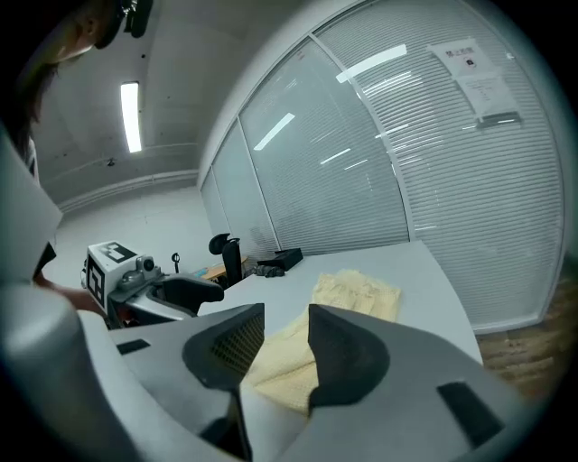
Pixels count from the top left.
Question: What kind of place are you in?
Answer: An office or lab room

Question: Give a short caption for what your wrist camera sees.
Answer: Gripper reaching toward a crumpled cloth

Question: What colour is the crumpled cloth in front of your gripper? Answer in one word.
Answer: Yellow

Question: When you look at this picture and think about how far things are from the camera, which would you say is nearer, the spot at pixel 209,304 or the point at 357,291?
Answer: the point at 357,291

